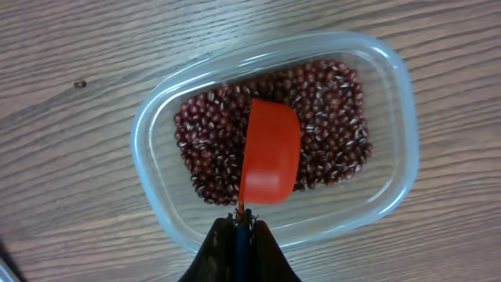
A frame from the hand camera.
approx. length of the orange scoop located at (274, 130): 6 cm
